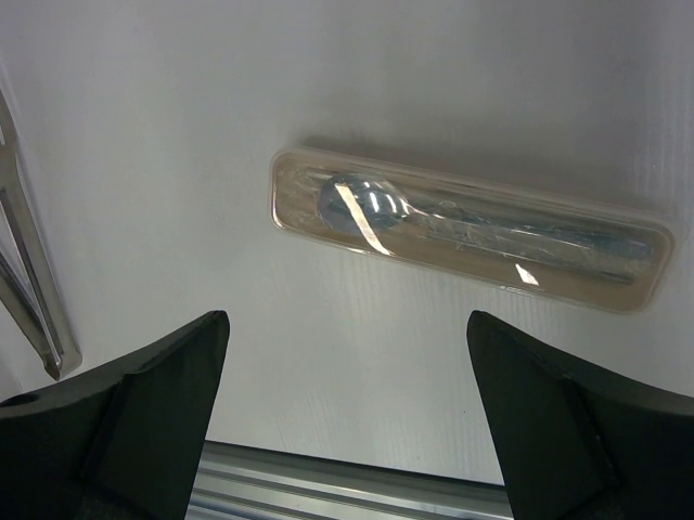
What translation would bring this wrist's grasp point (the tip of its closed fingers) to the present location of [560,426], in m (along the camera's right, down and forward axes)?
(0.044, 0.013, -0.065)

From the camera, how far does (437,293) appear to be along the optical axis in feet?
0.827

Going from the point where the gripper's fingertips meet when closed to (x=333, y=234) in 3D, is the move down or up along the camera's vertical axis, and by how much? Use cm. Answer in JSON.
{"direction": "up", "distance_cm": 3.6}

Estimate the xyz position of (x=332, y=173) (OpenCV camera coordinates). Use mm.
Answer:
(-10, -49, 229)

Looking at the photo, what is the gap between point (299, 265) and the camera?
0.281m

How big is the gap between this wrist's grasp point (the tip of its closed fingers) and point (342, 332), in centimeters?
14.1

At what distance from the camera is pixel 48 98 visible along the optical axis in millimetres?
309

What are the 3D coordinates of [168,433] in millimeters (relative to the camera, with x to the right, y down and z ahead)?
(-44, 41, 101)

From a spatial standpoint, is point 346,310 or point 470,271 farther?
point 346,310

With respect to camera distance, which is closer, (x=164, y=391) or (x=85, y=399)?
(x=85, y=399)

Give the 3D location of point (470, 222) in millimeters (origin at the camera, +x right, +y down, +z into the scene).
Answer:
(61, -22, 217)

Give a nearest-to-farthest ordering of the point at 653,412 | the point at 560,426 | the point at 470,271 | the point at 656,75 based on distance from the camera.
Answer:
the point at 653,412 → the point at 560,426 → the point at 656,75 → the point at 470,271

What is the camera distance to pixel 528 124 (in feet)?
0.668

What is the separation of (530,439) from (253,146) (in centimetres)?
22.3

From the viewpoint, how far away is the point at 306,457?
0.349 meters

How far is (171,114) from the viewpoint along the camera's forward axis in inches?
10.82

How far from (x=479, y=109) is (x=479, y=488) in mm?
248

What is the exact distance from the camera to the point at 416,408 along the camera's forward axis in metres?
0.288

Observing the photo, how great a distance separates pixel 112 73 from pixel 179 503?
0.924 feet

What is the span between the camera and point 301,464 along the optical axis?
1.152 feet

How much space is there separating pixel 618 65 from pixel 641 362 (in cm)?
14.9

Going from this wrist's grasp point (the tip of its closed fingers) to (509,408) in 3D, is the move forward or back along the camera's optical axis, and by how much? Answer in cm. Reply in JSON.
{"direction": "back", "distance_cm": 3.8}

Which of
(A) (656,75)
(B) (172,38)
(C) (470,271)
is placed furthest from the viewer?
(B) (172,38)

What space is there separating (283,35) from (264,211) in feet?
0.340

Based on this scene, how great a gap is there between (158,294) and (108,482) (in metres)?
0.287

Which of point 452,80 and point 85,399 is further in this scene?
point 452,80

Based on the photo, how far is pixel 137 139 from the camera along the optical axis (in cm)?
29.3
